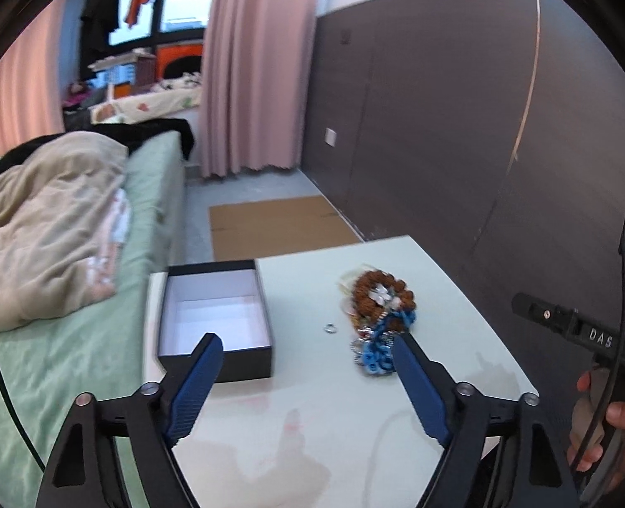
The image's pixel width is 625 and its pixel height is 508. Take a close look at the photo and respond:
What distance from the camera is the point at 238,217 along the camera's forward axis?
1.25 metres

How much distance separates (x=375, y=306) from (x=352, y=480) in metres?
0.19

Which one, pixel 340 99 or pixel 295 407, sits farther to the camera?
pixel 340 99

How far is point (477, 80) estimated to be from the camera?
48.8 cm

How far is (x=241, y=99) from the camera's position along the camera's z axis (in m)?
1.29

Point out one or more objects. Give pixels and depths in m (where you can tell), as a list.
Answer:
- small ring (330, 329)
- white table (317, 435): 0.186 m
- bed (58, 243)
- open black box (215, 316): 0.272 m

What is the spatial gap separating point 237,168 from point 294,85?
64.3 centimetres

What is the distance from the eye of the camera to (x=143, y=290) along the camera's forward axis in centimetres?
30.3

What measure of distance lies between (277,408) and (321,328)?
10.7 cm

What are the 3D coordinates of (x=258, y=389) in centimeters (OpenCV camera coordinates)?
(-5.1, 12.7, 21.5)

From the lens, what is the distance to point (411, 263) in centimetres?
39.0

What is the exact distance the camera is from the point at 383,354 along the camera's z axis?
0.24 meters

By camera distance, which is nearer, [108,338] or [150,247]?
[108,338]

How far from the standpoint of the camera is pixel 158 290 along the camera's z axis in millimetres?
288

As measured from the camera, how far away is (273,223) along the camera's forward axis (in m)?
1.23

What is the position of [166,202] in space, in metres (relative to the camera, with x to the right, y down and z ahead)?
(-0.393, -0.143, 0.608)

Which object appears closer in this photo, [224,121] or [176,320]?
[176,320]

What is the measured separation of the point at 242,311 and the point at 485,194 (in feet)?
2.21
